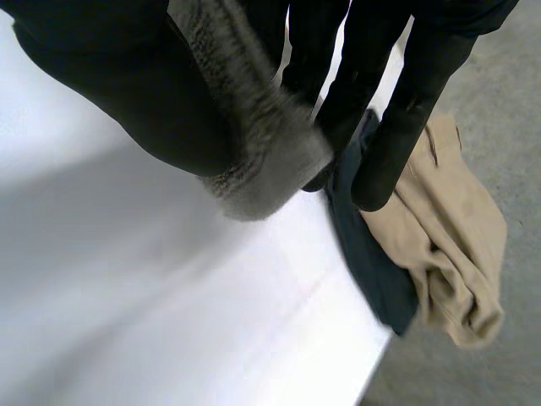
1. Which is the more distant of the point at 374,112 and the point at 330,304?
That would be the point at 374,112.
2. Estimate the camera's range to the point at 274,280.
Estimated at 12.2 inches.
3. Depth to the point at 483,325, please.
Around 13.5 inches.
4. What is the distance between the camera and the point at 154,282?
Roughly 9.3 inches.
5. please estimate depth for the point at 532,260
Its depth is about 27.5 inches.
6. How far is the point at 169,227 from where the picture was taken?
Maybe 10.0 inches.
